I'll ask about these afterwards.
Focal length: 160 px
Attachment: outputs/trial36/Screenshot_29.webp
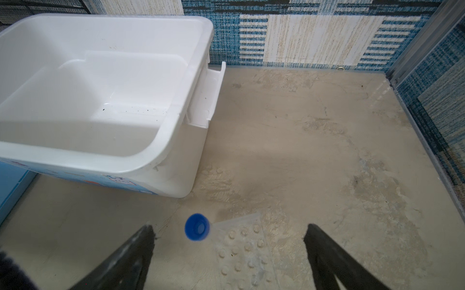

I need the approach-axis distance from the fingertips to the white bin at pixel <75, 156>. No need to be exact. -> 0.05 meters
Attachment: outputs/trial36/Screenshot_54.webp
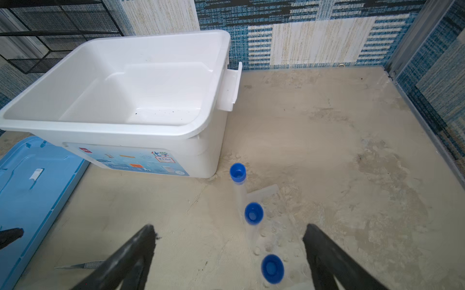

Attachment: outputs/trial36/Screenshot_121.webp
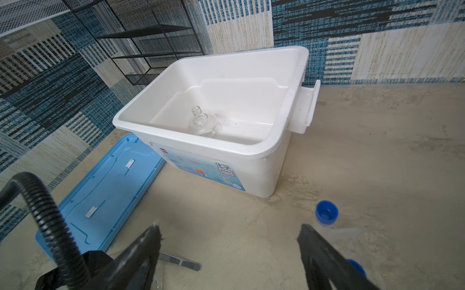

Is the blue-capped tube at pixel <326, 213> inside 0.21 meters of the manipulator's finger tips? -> Yep
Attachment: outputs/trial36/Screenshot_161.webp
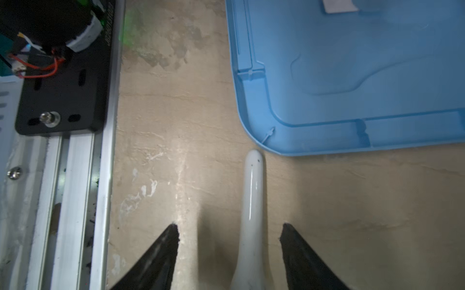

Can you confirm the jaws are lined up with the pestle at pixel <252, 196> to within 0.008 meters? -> Nope
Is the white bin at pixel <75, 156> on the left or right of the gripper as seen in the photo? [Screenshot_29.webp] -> Left
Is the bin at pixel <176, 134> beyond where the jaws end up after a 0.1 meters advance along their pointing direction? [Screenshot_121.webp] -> Yep
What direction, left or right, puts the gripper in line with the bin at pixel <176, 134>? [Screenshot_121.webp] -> Left
